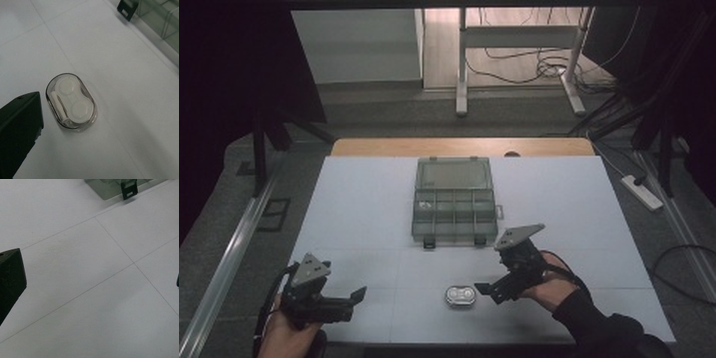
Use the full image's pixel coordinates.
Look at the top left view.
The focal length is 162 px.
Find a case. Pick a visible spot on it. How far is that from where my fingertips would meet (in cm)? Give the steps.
Where the fingertips would meet: at (119, 101), depth ≈ 11.2 cm
Case: at (71, 101), depth ≈ 16.4 cm
Forward = object depth − fingertip depth = 16.4 − 11.2 = 5.2 cm
Right of the fingertips ≈ -4.4 cm
Down from the fingertips ≈ 0.4 cm
Distance = √(forward² + right² + down²) = √(5.2² + (-4.4)² + 0.4²) = 6.8 cm
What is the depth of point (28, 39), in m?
0.228
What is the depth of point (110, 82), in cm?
18.7
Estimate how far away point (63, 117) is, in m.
0.158
